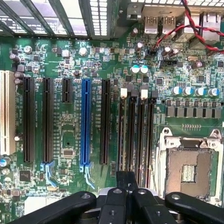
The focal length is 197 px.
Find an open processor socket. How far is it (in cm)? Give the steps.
Location: (193, 171)
Edges: (154, 165), (222, 167)
Size in the image = √((222 − 154)² + (167 − 165)²) = 68 px
Real size ≈ 7.9 cm
Distance from the camera = focal length × real size / size in the image = 197 × 7.9 / 68 = 22.9 cm
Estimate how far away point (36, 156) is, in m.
0.216
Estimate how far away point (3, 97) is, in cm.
19.6
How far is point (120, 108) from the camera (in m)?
0.211
